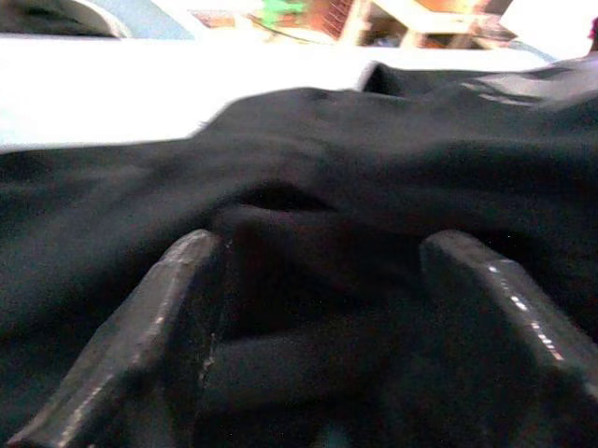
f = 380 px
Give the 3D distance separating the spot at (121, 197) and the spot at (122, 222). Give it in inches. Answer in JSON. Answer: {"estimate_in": 0.8}
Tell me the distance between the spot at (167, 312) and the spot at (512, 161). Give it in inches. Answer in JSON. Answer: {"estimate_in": 3.2}
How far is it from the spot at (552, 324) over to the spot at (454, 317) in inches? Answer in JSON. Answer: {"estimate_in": 0.9}
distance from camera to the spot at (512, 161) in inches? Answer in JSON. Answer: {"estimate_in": 3.5}
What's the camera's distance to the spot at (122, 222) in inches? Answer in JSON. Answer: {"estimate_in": 4.7}
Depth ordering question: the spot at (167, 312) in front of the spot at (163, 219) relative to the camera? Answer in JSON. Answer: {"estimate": true}
